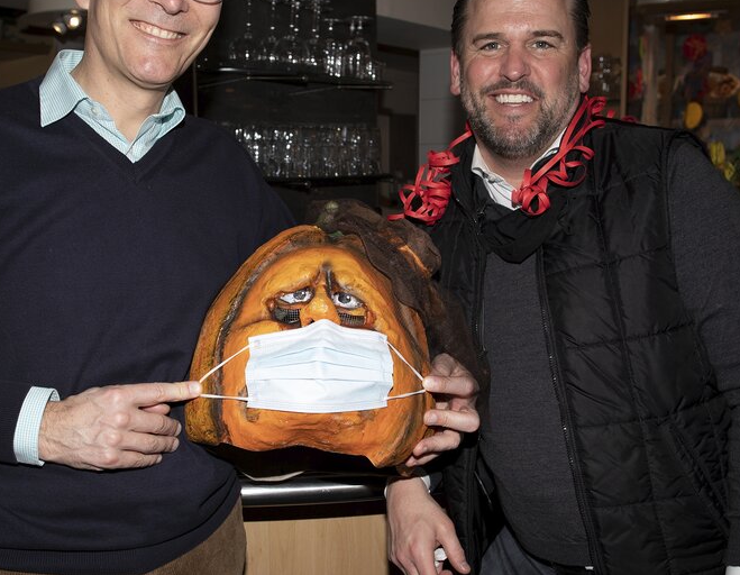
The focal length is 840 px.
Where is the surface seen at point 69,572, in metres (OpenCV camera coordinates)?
(-0.54, 0.51, 1.47)

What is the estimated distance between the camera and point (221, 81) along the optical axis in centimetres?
403

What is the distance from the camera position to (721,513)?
173cm

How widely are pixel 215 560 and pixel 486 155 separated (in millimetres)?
1069

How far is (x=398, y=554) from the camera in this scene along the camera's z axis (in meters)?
1.87

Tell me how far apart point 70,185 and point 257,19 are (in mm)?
2907

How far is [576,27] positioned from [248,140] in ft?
7.82

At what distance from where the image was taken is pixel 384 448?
4.28ft

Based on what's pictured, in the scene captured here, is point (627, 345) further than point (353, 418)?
Yes

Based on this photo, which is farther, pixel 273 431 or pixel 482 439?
pixel 482 439

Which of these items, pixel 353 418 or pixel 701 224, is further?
pixel 701 224

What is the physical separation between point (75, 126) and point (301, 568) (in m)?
1.32

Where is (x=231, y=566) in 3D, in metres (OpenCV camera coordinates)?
(-0.29, 0.58, 1.72)

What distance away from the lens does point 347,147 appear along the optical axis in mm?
4568

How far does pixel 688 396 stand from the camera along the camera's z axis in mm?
1735

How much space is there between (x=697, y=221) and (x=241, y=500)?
3.96ft

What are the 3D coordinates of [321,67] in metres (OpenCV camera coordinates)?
(-0.26, -1.19, 4.53)

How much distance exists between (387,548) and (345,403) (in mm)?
961

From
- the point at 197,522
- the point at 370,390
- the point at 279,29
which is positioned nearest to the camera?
the point at 370,390

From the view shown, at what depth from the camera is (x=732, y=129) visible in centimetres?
653

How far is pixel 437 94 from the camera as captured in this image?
7.60 metres

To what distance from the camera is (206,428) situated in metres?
1.29

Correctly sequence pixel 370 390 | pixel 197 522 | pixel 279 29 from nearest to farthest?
pixel 370 390 < pixel 197 522 < pixel 279 29
